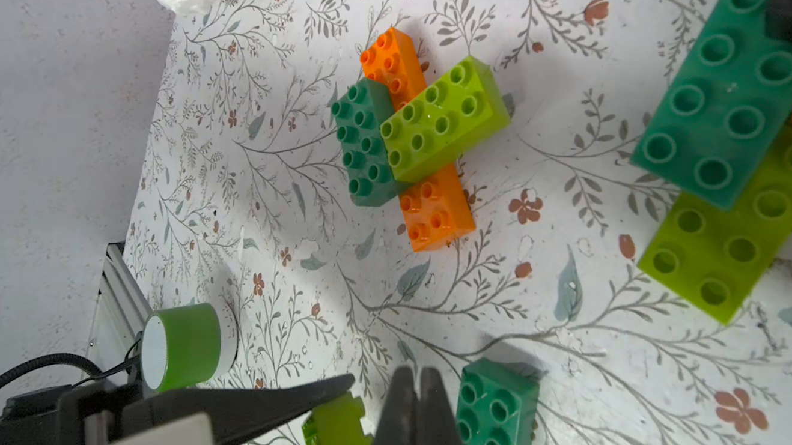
depth reading for the lime-green oblong studded plastic brick @ (456, 112) - 19 centimetres
dist the orange brick @ (436, 209) to the lime-green oblong studded plastic brick @ (456, 112) - 5 centimetres
the lime green brick @ (712, 250) distance to camera - 14 centimetres
gripper opening for the orange brick @ (436, 209) - 4 centimetres
